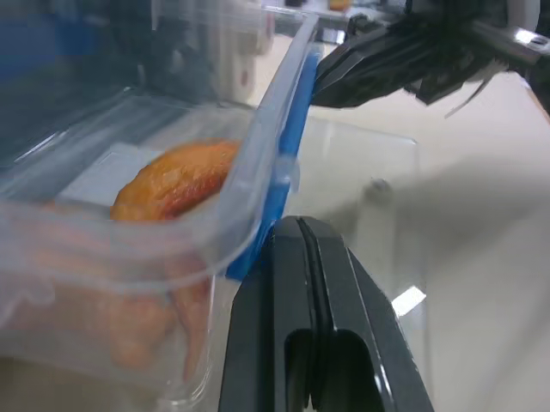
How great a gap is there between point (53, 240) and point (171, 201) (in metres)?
0.047

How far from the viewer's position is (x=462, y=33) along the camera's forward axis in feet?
0.493

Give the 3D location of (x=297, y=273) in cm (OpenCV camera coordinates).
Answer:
(0.4, 1.3, 6.5)

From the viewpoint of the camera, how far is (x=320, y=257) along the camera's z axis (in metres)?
0.069

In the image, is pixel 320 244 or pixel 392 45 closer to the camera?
pixel 320 244

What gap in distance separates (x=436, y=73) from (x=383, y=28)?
33 millimetres

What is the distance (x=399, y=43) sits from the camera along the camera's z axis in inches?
6.00

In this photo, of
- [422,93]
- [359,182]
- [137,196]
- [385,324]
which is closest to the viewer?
[385,324]

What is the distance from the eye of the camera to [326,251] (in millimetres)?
71

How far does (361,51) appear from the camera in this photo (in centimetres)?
15.2

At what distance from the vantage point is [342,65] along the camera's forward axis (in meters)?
0.155

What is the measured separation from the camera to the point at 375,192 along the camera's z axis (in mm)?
244

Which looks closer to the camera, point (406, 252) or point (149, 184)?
point (149, 184)

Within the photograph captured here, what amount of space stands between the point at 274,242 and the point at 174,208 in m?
0.063

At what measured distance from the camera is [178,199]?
0.127 m

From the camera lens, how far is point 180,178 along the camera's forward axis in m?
0.132

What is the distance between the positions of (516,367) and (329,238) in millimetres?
139

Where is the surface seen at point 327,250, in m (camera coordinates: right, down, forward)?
(0.011, 0.009, 0.071)

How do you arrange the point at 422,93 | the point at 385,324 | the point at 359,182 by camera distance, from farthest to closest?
the point at 359,182
the point at 422,93
the point at 385,324

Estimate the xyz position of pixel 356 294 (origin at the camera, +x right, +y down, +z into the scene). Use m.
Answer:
(0.015, 0.016, 0.063)

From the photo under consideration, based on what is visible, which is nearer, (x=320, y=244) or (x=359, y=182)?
(x=320, y=244)

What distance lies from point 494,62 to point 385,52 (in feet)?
0.170

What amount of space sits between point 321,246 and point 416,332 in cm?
11.6
